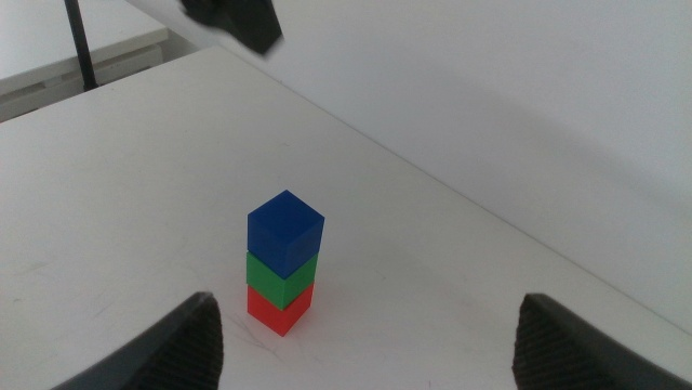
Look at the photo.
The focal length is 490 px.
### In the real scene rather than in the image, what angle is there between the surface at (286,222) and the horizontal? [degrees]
0

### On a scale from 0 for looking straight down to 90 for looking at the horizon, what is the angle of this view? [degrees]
44

